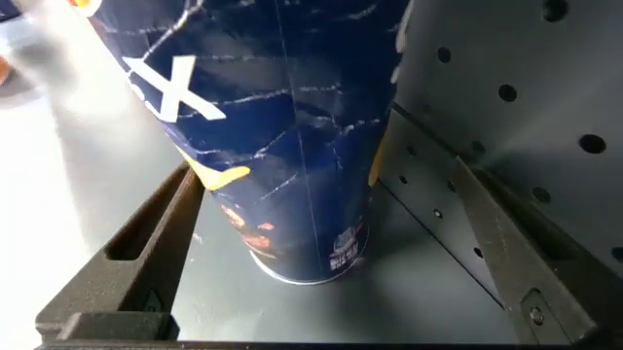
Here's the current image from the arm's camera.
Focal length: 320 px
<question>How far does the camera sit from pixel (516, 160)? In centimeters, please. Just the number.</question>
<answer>11.4</answer>
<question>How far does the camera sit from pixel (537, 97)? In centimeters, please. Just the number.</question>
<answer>9.7</answer>
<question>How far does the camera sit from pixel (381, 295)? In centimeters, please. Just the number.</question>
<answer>17.1</answer>
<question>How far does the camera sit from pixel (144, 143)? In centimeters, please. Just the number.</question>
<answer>25.1</answer>
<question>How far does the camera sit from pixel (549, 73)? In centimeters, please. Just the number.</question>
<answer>9.1</answer>
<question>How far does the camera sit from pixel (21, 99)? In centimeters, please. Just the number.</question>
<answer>29.5</answer>
